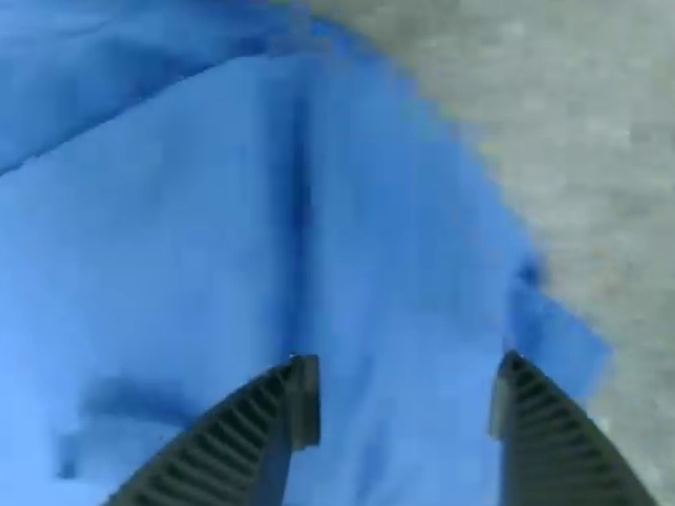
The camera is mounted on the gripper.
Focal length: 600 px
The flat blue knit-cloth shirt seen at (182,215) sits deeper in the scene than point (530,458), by 86mm.
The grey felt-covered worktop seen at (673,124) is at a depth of 158mm.
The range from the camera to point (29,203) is 181mm.
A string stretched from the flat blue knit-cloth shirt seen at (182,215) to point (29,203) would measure 46mm.
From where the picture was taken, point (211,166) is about 175mm away.
